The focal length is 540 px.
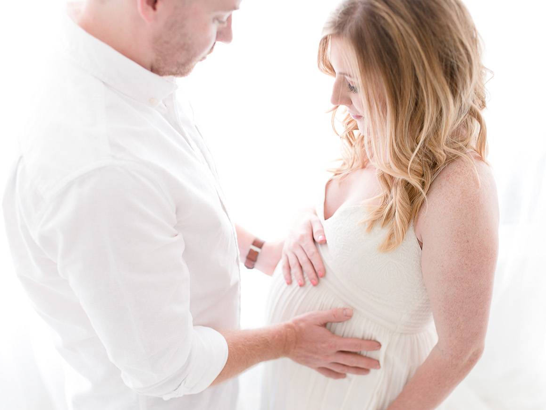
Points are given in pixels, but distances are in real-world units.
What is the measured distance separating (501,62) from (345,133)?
0.88 m

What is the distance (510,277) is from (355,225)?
1181 millimetres

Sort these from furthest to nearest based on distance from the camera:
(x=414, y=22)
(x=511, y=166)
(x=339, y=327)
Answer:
(x=511, y=166) > (x=339, y=327) > (x=414, y=22)

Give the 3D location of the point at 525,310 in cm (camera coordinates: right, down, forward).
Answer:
(99, 41, 211)

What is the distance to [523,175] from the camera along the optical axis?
6.77ft

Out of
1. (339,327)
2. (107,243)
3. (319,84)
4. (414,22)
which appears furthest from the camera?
(319,84)

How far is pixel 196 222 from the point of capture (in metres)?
1.01

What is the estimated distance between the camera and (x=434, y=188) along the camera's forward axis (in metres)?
1.09

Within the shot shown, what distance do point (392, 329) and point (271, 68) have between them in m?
0.89

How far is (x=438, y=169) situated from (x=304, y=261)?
396 mm

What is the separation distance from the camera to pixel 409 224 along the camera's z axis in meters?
1.14

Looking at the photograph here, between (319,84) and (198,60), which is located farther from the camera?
(319,84)

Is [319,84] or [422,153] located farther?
[319,84]

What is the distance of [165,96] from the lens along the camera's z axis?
1020mm

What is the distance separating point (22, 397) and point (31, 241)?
1023mm

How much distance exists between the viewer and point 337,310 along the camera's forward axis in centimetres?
123

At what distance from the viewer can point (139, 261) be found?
2.86 ft

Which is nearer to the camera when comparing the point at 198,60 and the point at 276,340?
the point at 198,60

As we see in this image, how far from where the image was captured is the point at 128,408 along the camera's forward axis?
1117mm

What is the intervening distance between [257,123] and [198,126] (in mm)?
544

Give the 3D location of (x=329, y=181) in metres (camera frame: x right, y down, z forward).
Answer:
(0.15, -0.06, 1.44)

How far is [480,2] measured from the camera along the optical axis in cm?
185

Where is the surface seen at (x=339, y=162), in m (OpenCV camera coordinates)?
(0.19, -0.12, 1.52)
